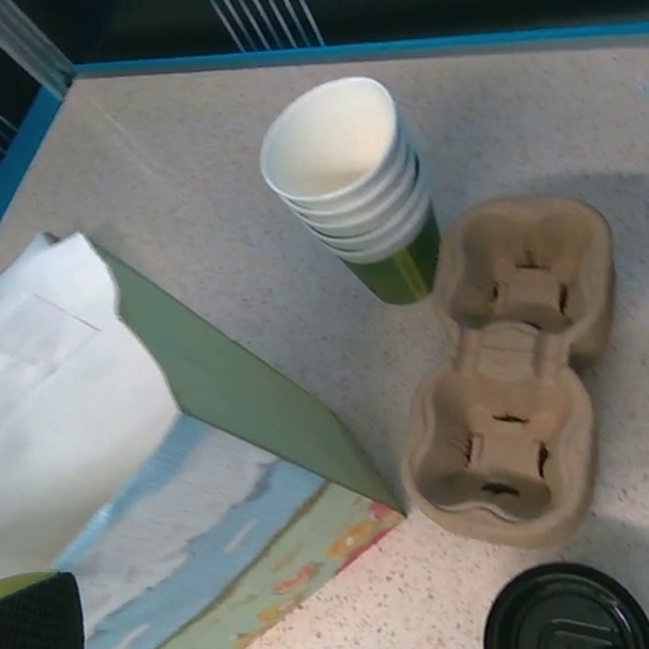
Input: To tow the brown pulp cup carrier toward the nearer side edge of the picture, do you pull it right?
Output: Yes
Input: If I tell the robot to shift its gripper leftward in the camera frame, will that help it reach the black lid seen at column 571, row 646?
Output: No
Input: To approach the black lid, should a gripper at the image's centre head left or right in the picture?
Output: Right
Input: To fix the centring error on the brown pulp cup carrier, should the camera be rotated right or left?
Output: Right
